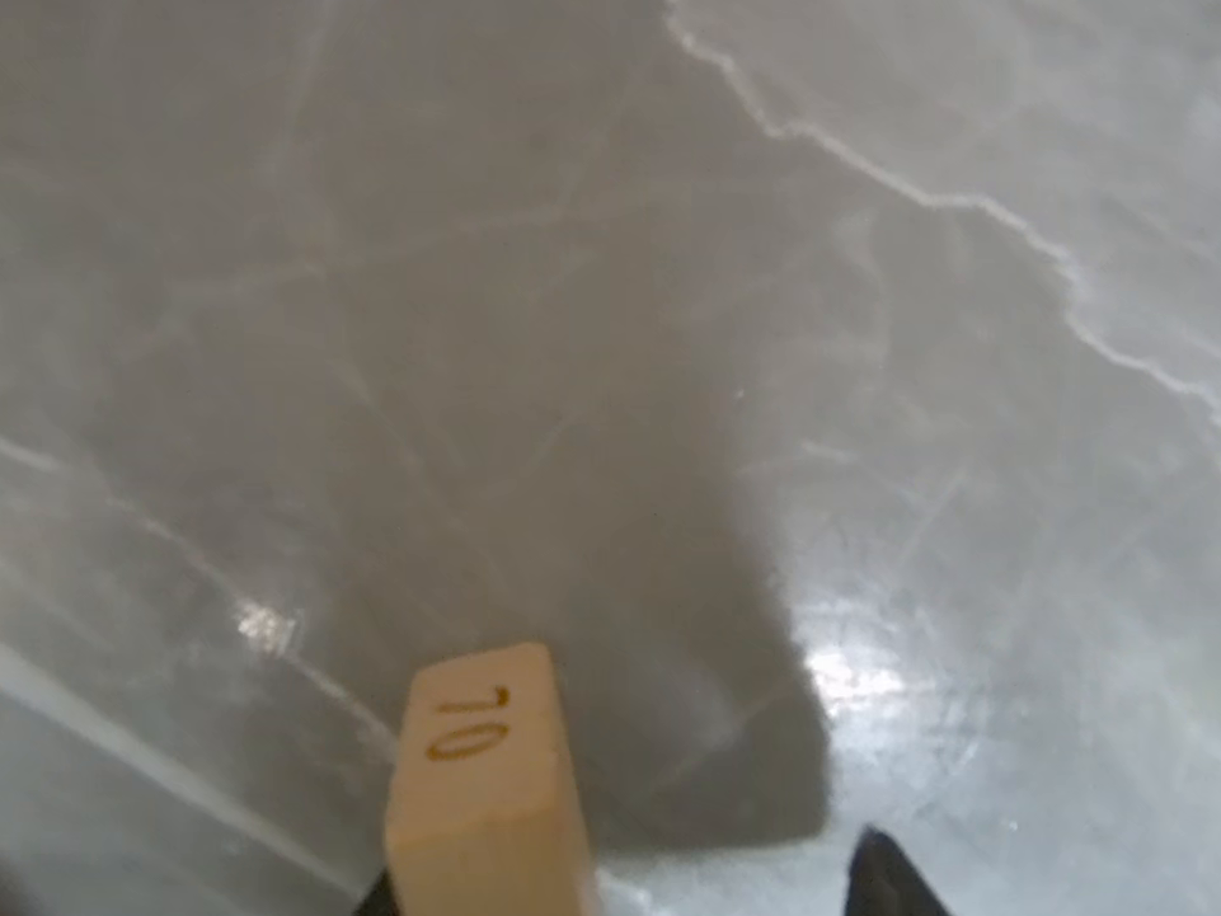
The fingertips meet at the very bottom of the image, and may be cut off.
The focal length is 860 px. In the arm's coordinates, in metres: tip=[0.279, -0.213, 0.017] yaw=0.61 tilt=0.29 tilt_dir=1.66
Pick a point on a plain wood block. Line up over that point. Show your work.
Plain wood block: at (485, 814)
Spot straight below the gripper: (638, 849)
Error right in the picture: about -0.016 m
Error up in the picture: about 0.021 m
Picture right, in the arm's axes = (cos(yaw), sin(yaw)) = (cos(0.61), sin(0.61)) = (0.820, 0.573)
Picture up, in the arm's axes = (-sin(yaw), cos(yaw)) = (-0.573, 0.820)
Move = error right * picture right + error up * picture up = -0.016 * (0.820, 0.573) + 0.021 * (-0.573, 0.820) = (-0.025, 0.008) m
New position = tip + move = (0.279, -0.213) + (-0.025, 0.008) = (0.254, -0.205) m
Length of the move = sqrt((-0.025)^2 + 0.008^2) = 0.026 m
Lined up already (within 0.02 m)? 0.026 >= 0.02, so no
